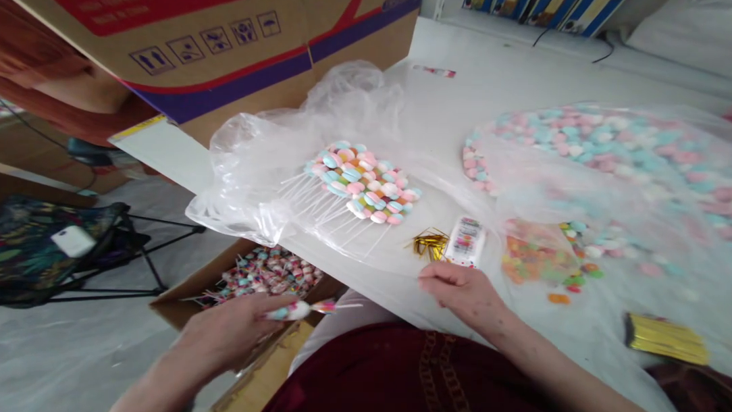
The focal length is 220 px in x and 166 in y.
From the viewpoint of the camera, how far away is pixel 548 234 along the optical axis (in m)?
0.309

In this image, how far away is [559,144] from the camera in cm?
36.3

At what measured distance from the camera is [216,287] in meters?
0.707

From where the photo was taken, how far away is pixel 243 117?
0.354 metres

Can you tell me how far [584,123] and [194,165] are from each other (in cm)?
72.6

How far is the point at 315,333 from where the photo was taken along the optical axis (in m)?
0.394

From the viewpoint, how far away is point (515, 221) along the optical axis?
0.321m

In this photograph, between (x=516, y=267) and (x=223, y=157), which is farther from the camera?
(x=223, y=157)

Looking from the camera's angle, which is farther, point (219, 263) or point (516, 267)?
point (219, 263)

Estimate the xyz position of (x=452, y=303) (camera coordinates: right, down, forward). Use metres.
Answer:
(0.091, 0.135, 0.220)

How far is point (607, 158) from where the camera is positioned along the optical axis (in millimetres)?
333

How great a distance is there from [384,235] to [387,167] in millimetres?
158

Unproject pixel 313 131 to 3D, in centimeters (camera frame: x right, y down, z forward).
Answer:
(-9.9, -18.9, 42.2)

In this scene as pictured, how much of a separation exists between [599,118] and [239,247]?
95.1 centimetres

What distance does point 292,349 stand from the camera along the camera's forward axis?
1.463 ft

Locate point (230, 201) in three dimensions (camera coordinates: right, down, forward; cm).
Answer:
(-20.4, -1.0, 35.3)

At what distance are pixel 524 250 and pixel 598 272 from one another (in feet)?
0.405

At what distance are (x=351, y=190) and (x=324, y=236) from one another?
113mm

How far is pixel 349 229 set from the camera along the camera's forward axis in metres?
0.381

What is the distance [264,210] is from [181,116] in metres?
0.227
